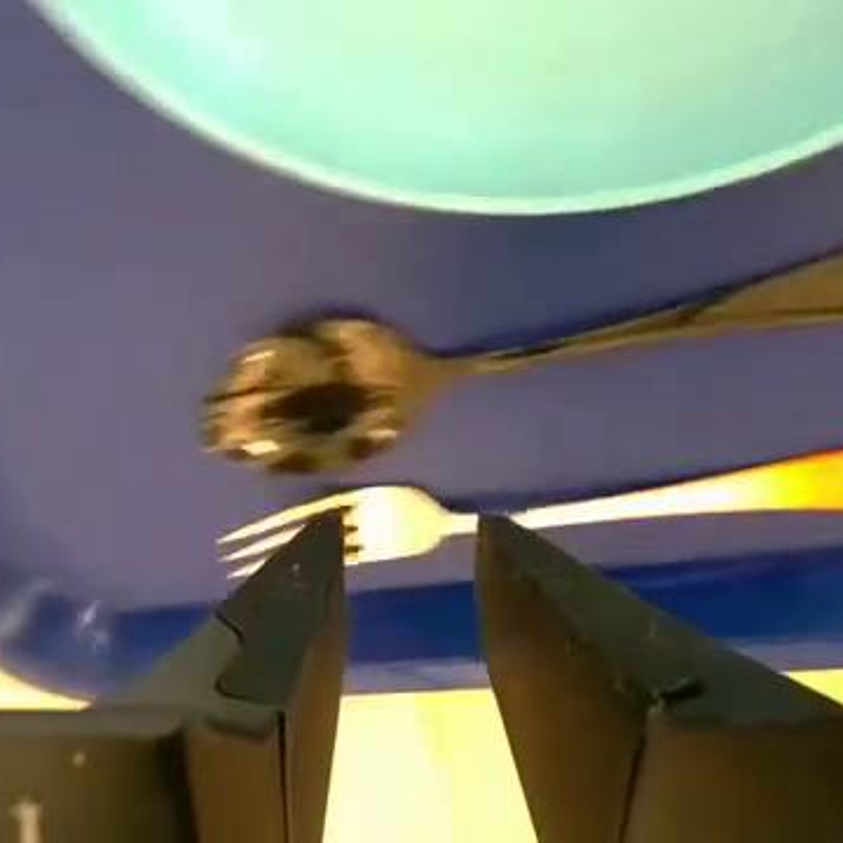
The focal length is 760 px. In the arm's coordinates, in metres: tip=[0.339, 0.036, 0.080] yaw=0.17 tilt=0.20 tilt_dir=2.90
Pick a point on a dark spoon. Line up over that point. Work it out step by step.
Dark spoon: at (528, 359)
Going straight down, the gripper lands at: (449, 421)
Error right in the image ≈ 0.018 m
Error up in the image ≈ 0.016 m
Image right, in the arm's axes = (cos(yaw), sin(yaw)) = (cos(0.17), sin(0.17)) = (0.986, 0.169)
Image up, in the arm's axes = (-sin(yaw), cos(yaw)) = (-0.169, 0.986)
Move = error right · image right + error up · image up = 0.018 · (0.986, 0.169) + 0.016 · (-0.169, 0.986) = (0.015, 0.019) m
Goal = tip + move = (0.339, 0.036) + (0.015, 0.019) = (0.354, 0.055) m
Length of the move = √(0.015² + 0.019²) = 0.024 m
Lined up before moving (within 0.02 m)? 0.024 ≥ 0.02, so no
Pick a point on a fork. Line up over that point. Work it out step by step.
Fork: at (691, 490)
Going straight down, the gripper lands at: (449, 421)
Error right in the image ≈ 0.057 m
Error up in the image ≈ -0.014 m
Image right, in the arm's axes = (cos(yaw), sin(yaw)) = (cos(0.17), sin(0.17)) = (0.986, 0.169)
Image up, in the arm's axes = (-sin(yaw), cos(yaw)) = (-0.169, 0.986)
Move = error right · image right + error up · image up = 0.057 · (0.986, 0.169) + (-0.014) · (-0.169, 0.986) = (0.059, -0.004) m
Goal = tip + move = (0.339, 0.036) + (0.059, -0.004) = (0.398, 0.032) m
Length of the move = √(0.059² + (-0.004)²) = 0.059 m
Lined up before moving (within 0.02 m)? 0.059 ≥ 0.02, so no
